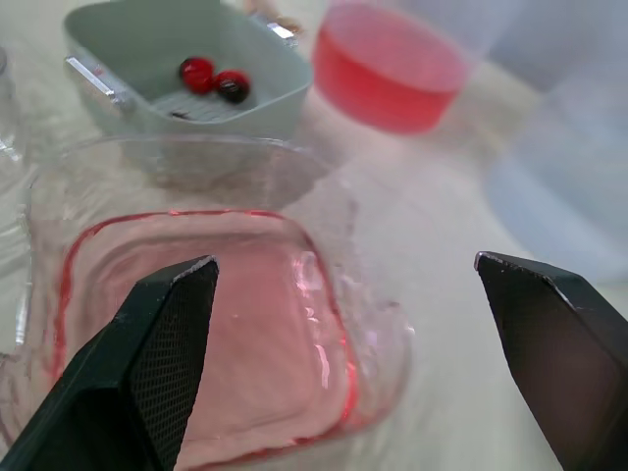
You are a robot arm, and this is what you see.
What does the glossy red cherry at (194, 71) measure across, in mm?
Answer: 27 mm.
